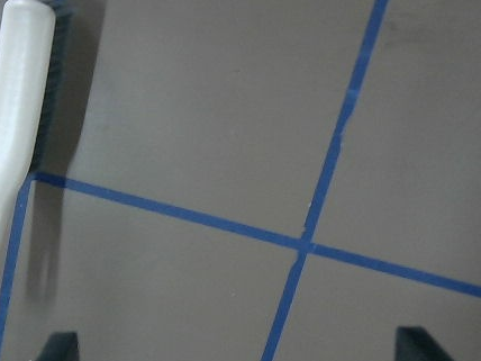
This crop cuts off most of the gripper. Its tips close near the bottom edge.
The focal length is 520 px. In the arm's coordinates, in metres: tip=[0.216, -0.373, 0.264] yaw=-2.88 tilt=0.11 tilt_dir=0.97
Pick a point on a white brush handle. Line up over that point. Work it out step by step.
White brush handle: pixel (27, 20)
Going straight down, the gripper lands at: (238, 169)
Offset right in the image ≈ -0.147 m
Offset up in the image ≈ 0.118 m
Image right, in the arm's axes = (cos(yaw), sin(yaw)) = (cos(-2.88), sin(-2.88)) = (-0.966, -0.259)
Image up, in the arm's axes = (-sin(yaw), cos(yaw)) = (0.259, -0.966)
Move = offset right * image right + offset up * image up = -0.147 * (-0.966, -0.259) + 0.118 * (0.259, -0.966) = (0.173, -0.076) m
Goal = tip + move = (0.216, -0.373) + (0.173, -0.076) = (0.389, -0.449) m
Distance to move = sqrt(0.173^2 + (-0.076)^2) = 0.189 m
Lined up to begin with (within 0.02 m)? 0.189 >= 0.02, so no
